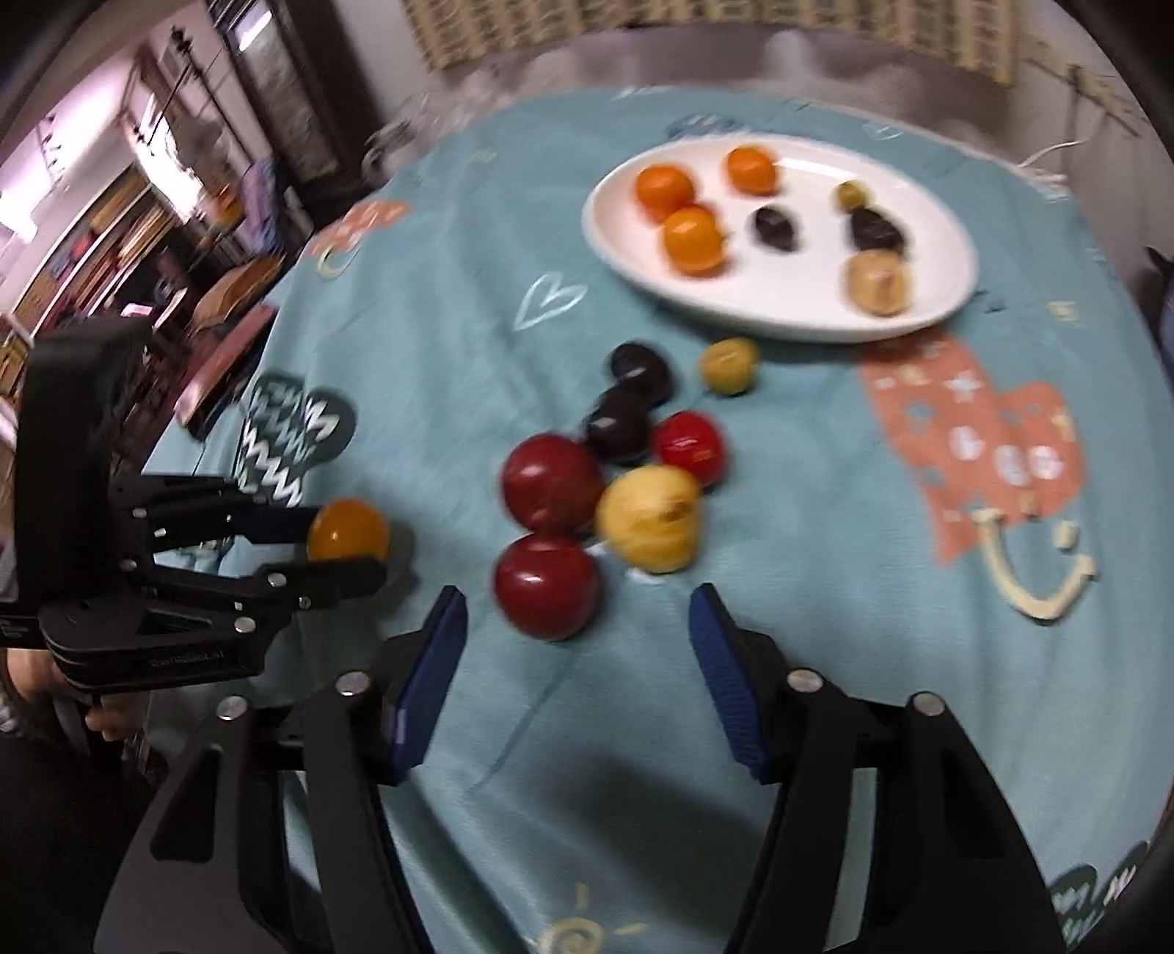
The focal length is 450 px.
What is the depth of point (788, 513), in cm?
16.9
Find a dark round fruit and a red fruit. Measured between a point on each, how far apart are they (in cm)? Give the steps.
Dark round fruit: at (633, 362), depth ≈ 20.0 cm
Red fruit: at (544, 581), depth ≈ 14.7 cm
Gap across the image ≈ 9.4 cm
Depth gap = 20.0 − 14.7 = 5.3 cm
Straight-line distance = √(gap across the image² + depth gap²) = √(9.4² + 5.3²) = 10.8 cm
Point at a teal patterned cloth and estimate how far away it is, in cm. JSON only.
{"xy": [454, 326], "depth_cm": 27.5}
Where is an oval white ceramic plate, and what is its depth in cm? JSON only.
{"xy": [792, 296], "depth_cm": 21.7}
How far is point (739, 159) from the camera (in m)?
0.256
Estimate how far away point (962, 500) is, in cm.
14.5
